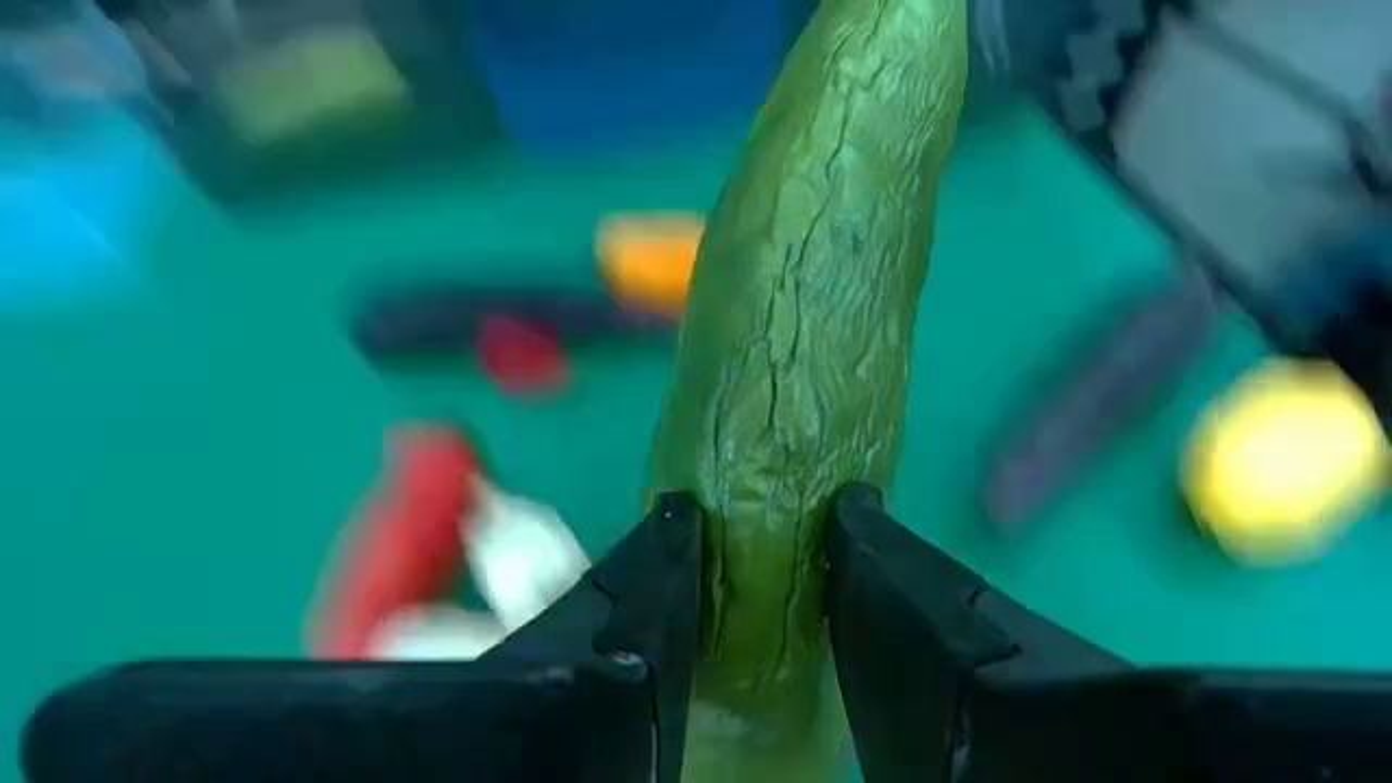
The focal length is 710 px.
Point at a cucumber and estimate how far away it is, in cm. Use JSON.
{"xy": [779, 423], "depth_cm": 10.0}
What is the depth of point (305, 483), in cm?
32.1
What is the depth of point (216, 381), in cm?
36.8
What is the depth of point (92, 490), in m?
0.327
